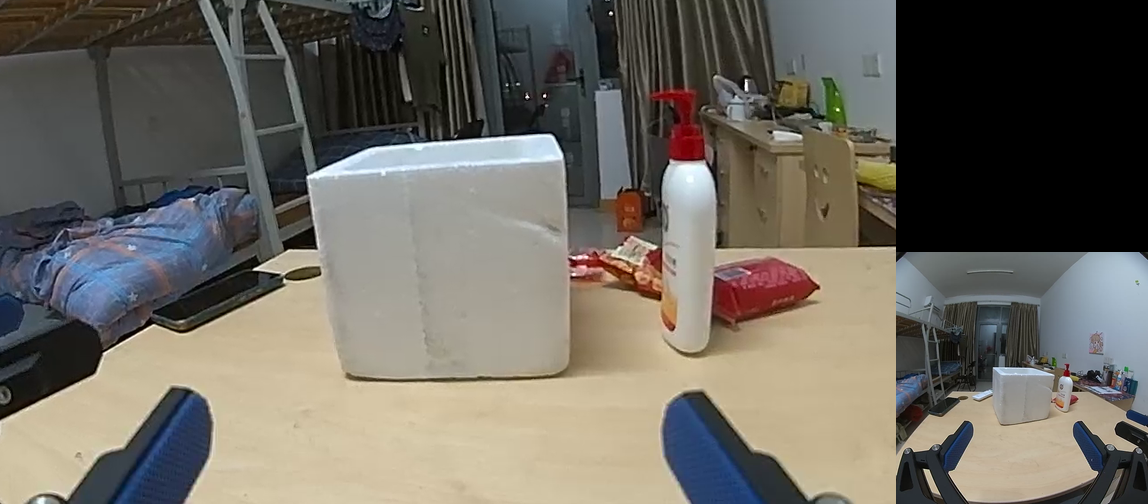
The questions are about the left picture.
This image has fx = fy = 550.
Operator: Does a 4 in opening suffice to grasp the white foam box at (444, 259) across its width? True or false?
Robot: false
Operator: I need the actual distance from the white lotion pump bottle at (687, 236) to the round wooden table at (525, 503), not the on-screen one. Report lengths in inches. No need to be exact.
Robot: About 9 in, straight-line.
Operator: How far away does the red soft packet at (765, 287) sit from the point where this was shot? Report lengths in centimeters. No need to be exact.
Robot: 41 cm.
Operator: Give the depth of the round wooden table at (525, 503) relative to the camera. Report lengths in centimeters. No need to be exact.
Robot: That's 26 cm.
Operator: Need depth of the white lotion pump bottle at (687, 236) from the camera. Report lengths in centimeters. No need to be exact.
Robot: Somewhere near 36 cm.
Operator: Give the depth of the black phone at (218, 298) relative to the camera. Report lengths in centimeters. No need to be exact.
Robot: Roughly 59 cm.
